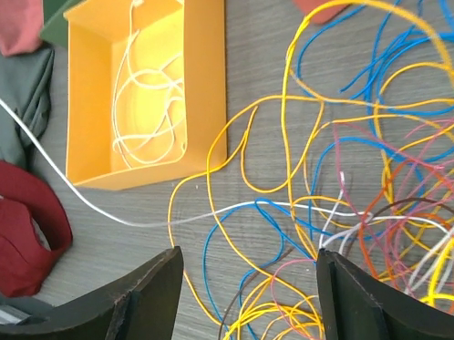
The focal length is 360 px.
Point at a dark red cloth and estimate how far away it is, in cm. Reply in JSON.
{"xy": [9, 252], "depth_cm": 49.1}
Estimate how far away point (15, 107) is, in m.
0.51
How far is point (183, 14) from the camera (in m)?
0.30
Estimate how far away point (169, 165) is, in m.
0.31
